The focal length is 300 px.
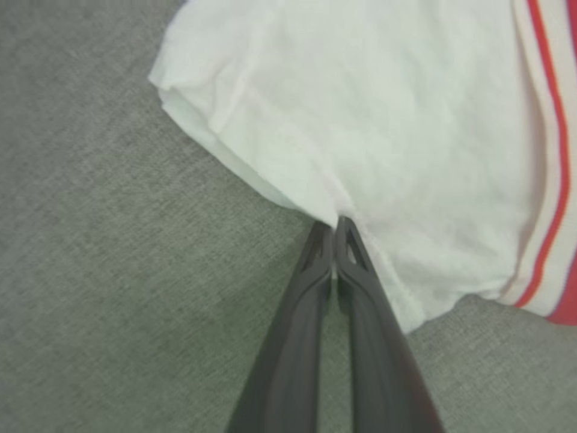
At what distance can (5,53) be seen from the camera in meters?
0.10

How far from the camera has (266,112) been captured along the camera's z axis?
0.301 ft

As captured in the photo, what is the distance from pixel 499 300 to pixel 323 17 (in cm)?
11.2

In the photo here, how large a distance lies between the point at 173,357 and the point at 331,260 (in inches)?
2.59

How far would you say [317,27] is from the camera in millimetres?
88

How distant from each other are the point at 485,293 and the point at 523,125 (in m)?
0.06

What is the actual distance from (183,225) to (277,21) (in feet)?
0.23

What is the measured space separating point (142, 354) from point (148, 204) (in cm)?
5.1

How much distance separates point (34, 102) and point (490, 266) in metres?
0.16

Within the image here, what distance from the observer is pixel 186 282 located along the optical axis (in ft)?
0.33

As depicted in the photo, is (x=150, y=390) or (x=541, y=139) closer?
(x=541, y=139)

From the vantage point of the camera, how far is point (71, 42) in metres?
0.09

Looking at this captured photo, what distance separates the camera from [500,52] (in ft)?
0.28

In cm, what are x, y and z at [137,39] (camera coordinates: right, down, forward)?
(-4.6, -5.4, 9.2)

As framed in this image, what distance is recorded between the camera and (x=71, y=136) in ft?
0.32

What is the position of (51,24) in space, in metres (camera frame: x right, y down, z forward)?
(-0.074, -0.060, 0.094)

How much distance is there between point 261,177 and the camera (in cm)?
9.4

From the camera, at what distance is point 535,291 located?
0.09m

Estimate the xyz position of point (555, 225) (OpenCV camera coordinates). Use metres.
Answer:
(0.092, 0.003, 0.089)
